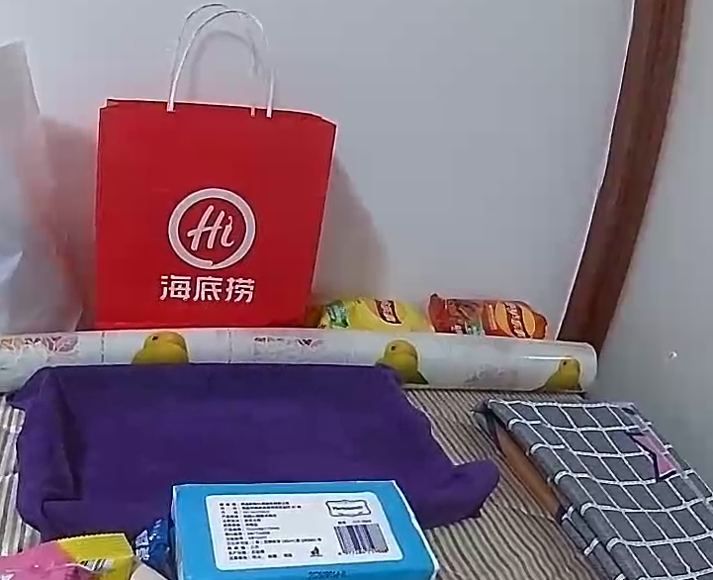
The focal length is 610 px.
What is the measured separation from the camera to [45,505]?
1.097 ft

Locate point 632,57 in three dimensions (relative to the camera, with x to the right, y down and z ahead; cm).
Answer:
(41.1, -36.8, 79.8)

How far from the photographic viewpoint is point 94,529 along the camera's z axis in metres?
0.339

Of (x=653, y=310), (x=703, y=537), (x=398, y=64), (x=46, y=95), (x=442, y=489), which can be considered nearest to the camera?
(x=442, y=489)

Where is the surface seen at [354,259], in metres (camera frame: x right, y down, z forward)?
(-0.002, -0.039, 0.785)

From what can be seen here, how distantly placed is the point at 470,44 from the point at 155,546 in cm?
67.7

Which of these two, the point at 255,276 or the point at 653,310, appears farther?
the point at 653,310

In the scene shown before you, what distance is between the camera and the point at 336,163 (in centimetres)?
73.1

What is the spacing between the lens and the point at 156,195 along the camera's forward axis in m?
0.554

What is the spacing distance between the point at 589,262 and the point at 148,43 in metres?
0.679

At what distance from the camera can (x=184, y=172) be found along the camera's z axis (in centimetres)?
55.5

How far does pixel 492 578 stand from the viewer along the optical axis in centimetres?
41.5

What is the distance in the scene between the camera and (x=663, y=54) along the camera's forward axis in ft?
2.513

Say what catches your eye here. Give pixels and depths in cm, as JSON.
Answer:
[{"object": "purple towel", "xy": [219, 431], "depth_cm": 52.1}]

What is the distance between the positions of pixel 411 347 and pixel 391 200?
213mm

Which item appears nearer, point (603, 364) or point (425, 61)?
point (425, 61)

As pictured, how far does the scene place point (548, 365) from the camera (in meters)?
0.728

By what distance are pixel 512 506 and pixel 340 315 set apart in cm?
30.2
